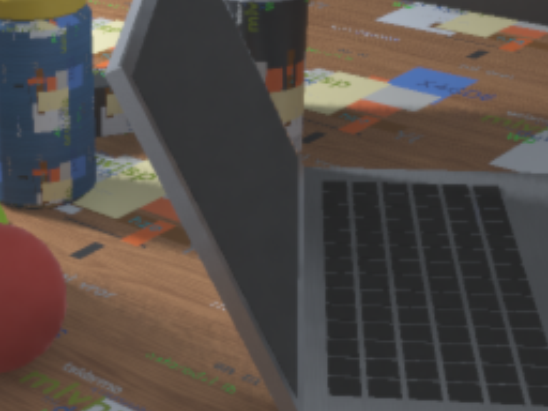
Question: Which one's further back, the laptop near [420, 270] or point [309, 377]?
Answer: The laptop near [420, 270].

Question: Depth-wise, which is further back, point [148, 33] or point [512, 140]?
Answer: Point [512, 140].

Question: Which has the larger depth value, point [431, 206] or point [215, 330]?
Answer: Point [431, 206].

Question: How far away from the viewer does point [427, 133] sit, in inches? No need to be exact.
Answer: 41 inches.

